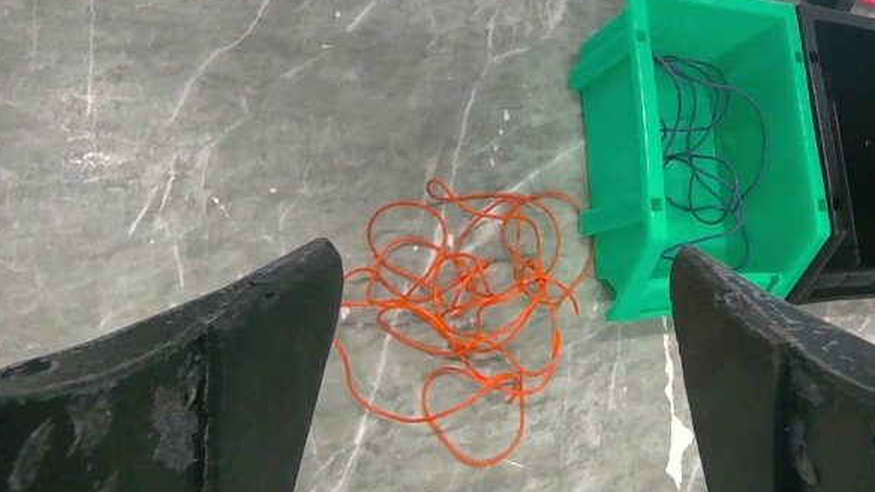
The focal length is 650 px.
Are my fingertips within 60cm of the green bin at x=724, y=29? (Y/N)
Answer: Y
